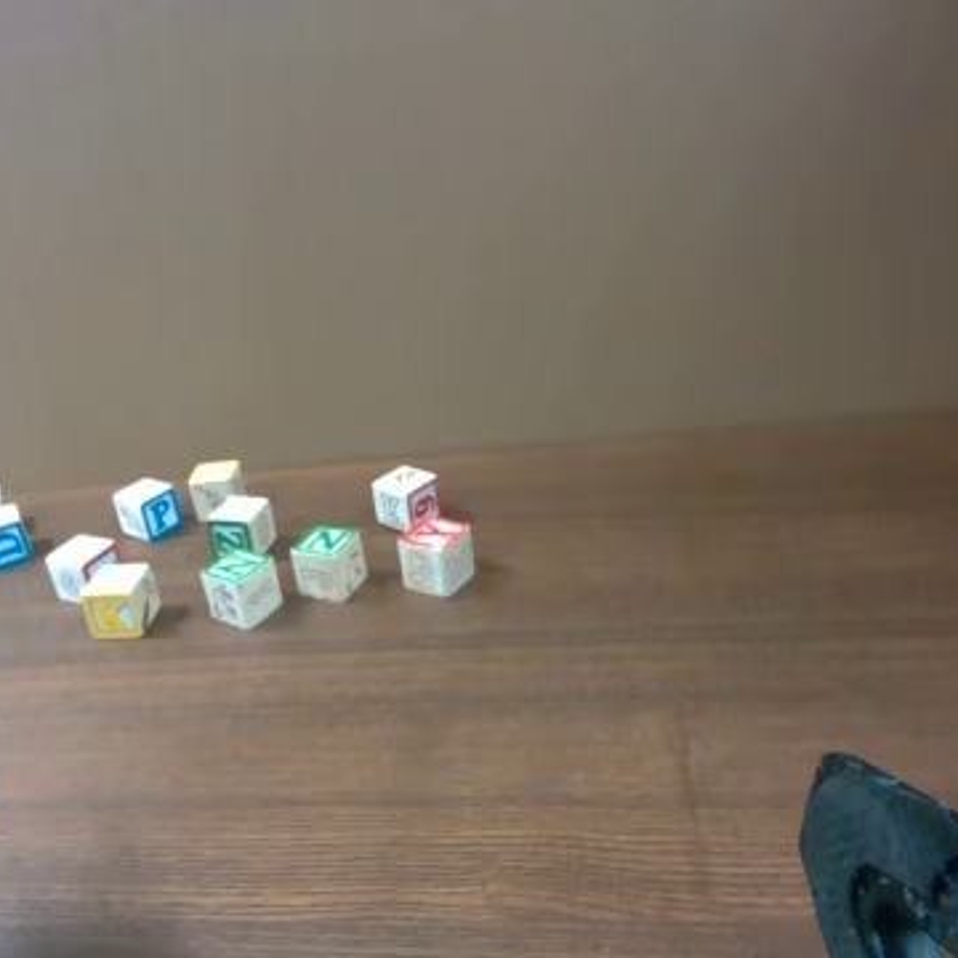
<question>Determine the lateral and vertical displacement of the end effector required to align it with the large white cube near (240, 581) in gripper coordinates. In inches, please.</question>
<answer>Go 3.2 in to the left and 6.6 in down.</answer>
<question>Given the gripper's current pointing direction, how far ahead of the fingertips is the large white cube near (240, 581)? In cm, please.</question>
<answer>32.1 cm ahead.</answer>
